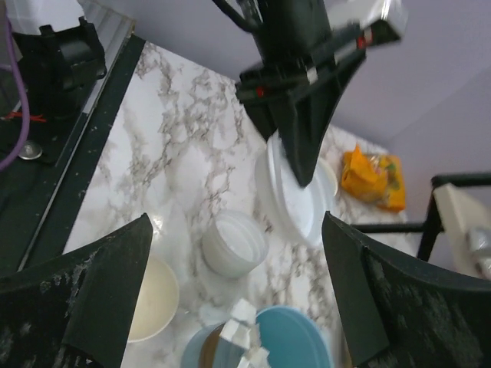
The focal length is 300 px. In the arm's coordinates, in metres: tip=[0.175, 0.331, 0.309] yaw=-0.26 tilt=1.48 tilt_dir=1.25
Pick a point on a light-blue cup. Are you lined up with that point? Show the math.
Light-blue cup: at (292, 337)
Going straight down, the gripper lands at: (118, 320)
Offset right in the image ≈ 0.164 m
Offset up in the image ≈ -0.024 m
Image right, in the arm's axes = (cos(yaw), sin(yaw)) = (cos(-0.26), sin(-0.26)) = (0.966, -0.257)
Image up, in the arm's axes = (-sin(yaw), cos(yaw)) = (0.257, 0.966)
Move = offset right * image right + offset up * image up = 0.164 * (0.966, -0.257) + (-0.024) * (0.257, 0.966) = (0.152, -0.065) m
Target = tip + move = (0.175, 0.331) + (0.152, -0.065) = (0.327, 0.266) m
Distance to move = sqrt(0.152^2 + (-0.065)^2) = 0.165 m
Lined up (within 0.02 m)? 0.165 >= 0.02, so no
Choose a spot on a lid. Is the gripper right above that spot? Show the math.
Lid: at (302, 206)
Going straight down, the gripper lands at: (118, 320)
Offset right in the image ≈ 0.085 m
Offset up in the image ≈ 0.056 m
Image right, in the arm's axes = (cos(yaw), sin(yaw)) = (cos(-0.26), sin(-0.26)) = (0.966, -0.257)
Image up, in the arm's axes = (-sin(yaw), cos(yaw)) = (0.257, 0.966)
Move = offset right * image right + offset up * image up = 0.085 * (0.966, -0.257) + 0.056 * (0.257, 0.966) = (0.097, 0.032) m
Target = tip + move = (0.175, 0.331) + (0.097, 0.032) = (0.272, 0.363) m
Distance to move = sqrt(0.097^2 + 0.032^2) = 0.102 m
Lined up (within 0.02 m)? 0.102 >= 0.02, so no
